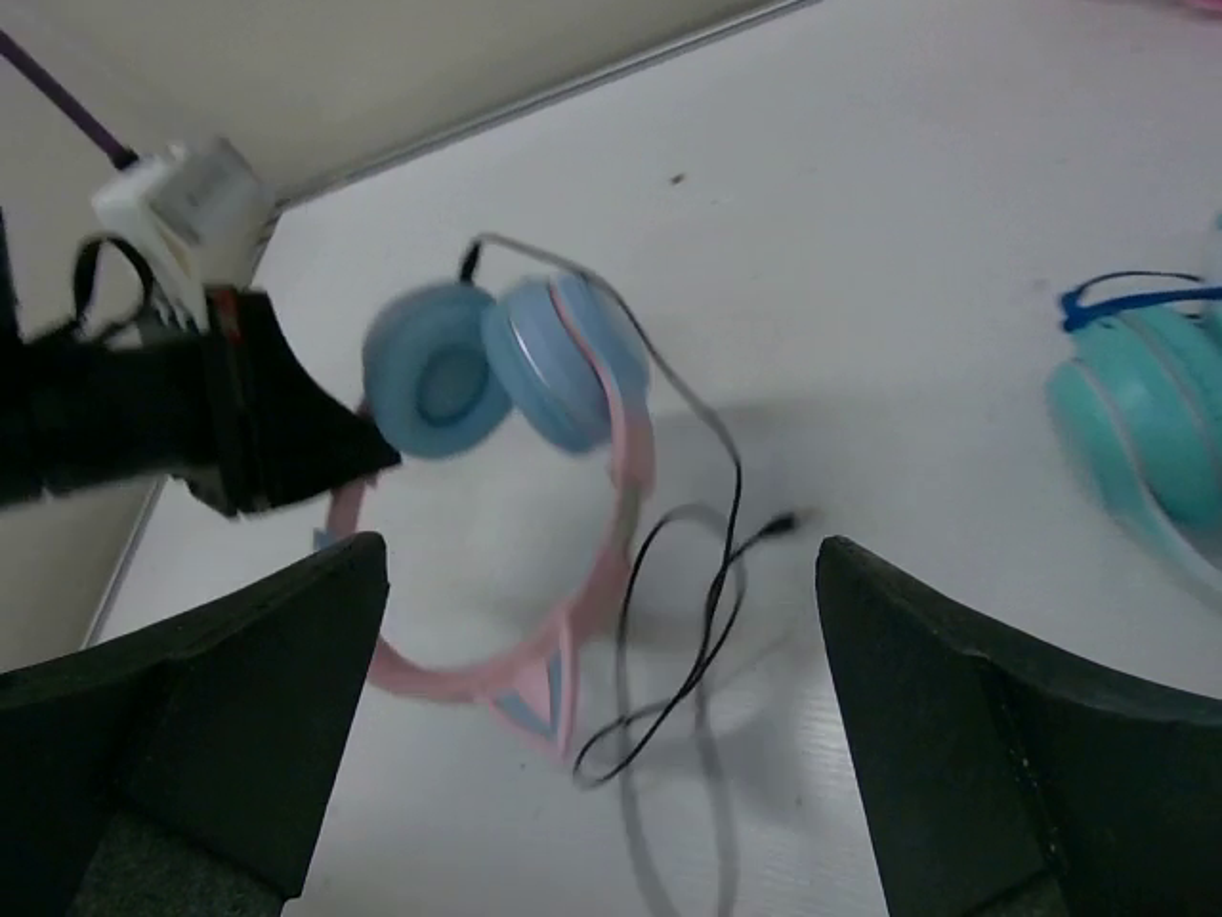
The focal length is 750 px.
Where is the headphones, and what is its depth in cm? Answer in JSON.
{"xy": [1135, 402], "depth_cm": 27.0}
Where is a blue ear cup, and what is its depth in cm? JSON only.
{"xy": [434, 392], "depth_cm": 35.7}
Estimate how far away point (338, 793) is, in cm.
48.3
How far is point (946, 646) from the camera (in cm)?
8.8
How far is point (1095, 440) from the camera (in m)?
0.283
